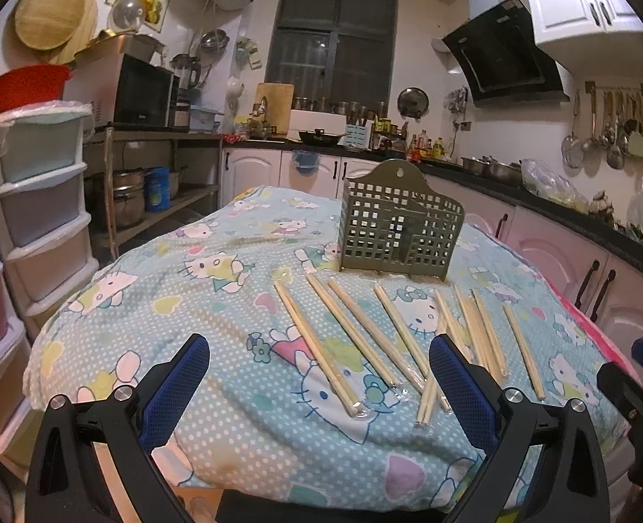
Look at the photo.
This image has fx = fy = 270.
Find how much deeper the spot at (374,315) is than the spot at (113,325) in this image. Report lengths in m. 0.093 metres
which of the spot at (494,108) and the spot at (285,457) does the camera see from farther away the spot at (494,108)
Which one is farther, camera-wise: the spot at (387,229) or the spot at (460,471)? the spot at (387,229)
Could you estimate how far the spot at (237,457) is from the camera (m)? 0.124 metres
